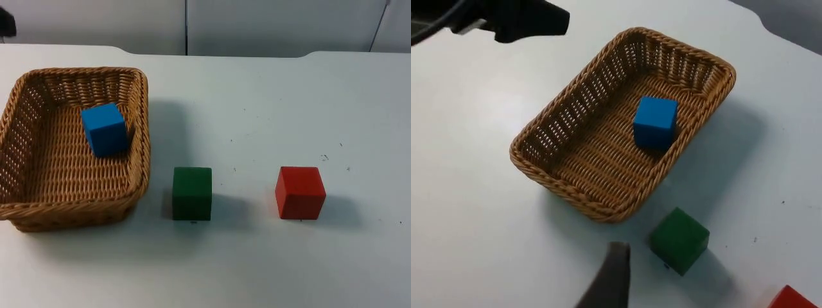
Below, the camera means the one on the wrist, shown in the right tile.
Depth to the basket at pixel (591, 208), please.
45.4 centimetres
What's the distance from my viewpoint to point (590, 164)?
55.9 centimetres
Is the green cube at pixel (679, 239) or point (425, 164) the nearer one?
the green cube at pixel (679, 239)
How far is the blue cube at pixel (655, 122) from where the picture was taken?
51.4 centimetres
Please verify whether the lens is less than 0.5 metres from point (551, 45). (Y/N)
N
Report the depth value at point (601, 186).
53.8 centimetres
